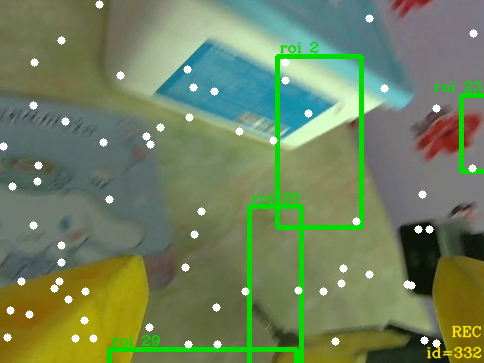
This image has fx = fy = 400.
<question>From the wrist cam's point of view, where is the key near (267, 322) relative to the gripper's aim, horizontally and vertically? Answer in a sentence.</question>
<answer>Pointing the fingers straight at the key near (267, 322) calls for a shift of 2.3 cm to the left and 28.0 cm down.</answer>
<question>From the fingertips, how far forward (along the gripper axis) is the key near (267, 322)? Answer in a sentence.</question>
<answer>In the pointing direction, the distance still to close between the jaws and the key near (267, 322) is 17.2 cm.</answer>
